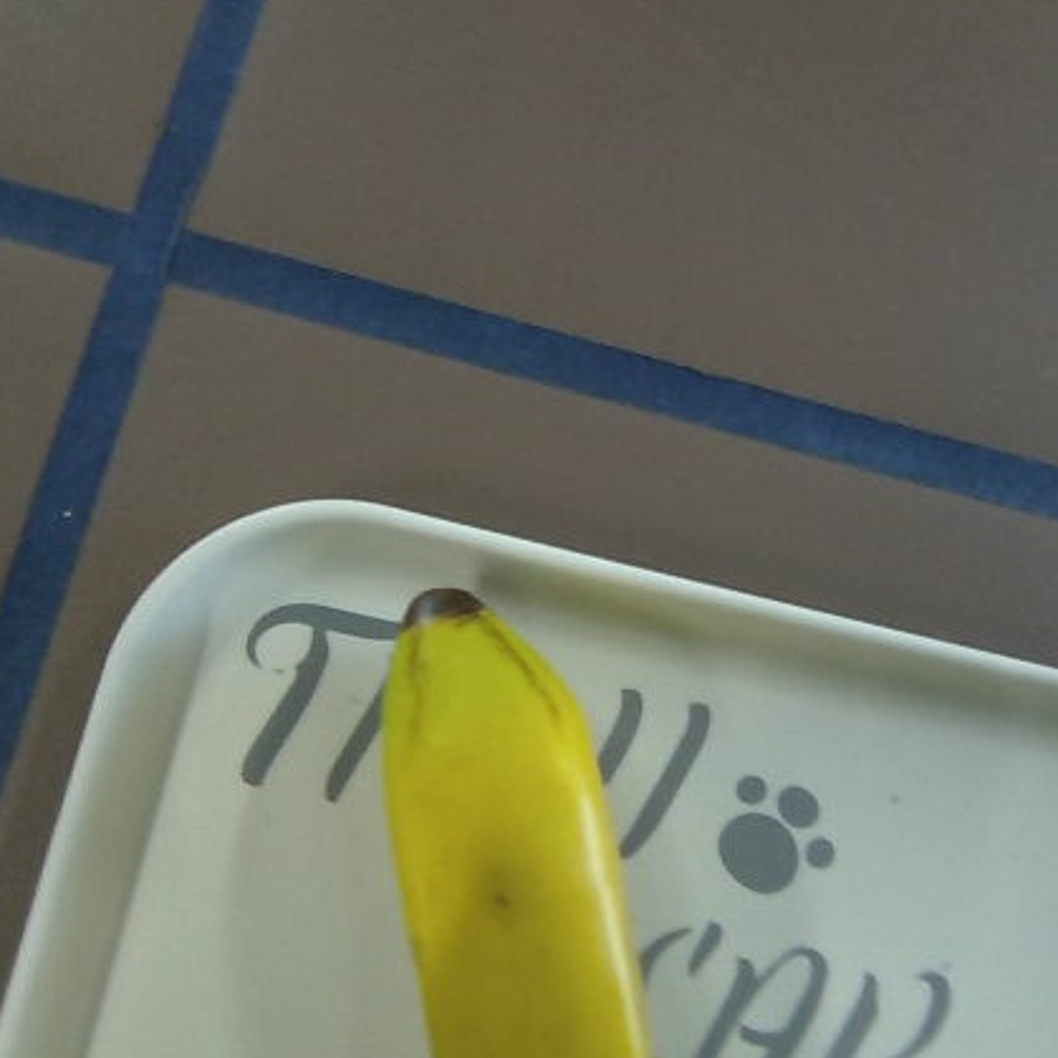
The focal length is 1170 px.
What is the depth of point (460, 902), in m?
0.160
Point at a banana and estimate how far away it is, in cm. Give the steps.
Location: (496, 796)
Edge pixels: (394, 855), (608, 818)
Size in pixels = √((608 − 394)² + (855 − 818)²) = 217 px
Physical size ≈ 3.1 cm
Distance from the camera = focal length × physical size / size in pixels = 1170 × 3.1 / 217 = 16.7 cm
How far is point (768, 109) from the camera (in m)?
0.216
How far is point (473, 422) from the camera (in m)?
0.203
